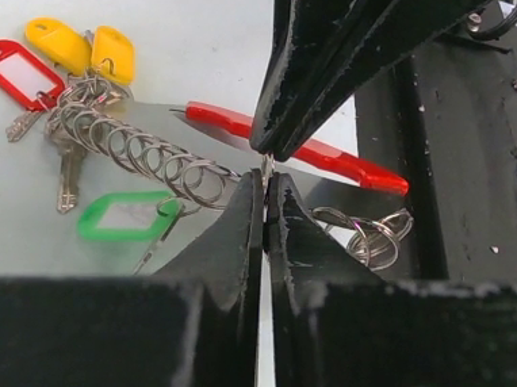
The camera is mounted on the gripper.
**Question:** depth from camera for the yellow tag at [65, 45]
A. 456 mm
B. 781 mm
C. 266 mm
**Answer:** C.

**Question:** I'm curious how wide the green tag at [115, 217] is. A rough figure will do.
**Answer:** 18 mm

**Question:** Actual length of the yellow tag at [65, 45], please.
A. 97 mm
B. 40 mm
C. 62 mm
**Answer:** B.

